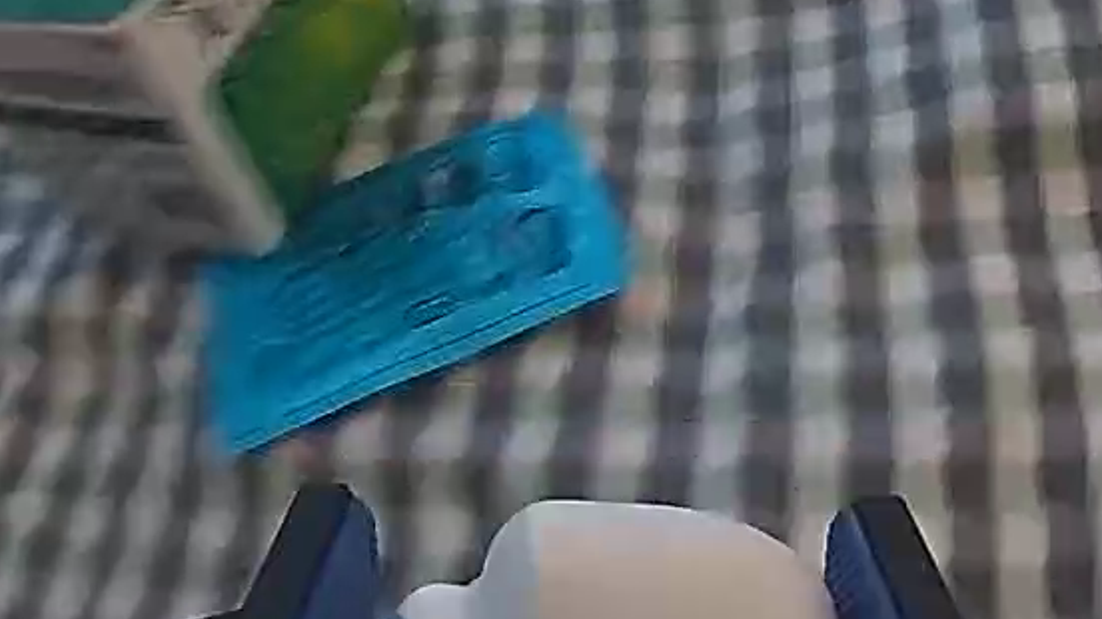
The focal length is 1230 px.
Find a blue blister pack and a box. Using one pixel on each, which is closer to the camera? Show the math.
Blue blister pack: pixel (464, 244), depth ~ 27.4 cm
Box: pixel (176, 28), depth ~ 24.8 cm
Depths: 24.8 < 27.4
Closer: box
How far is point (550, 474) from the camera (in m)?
0.24
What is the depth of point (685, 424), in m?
0.24
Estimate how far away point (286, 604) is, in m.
0.09
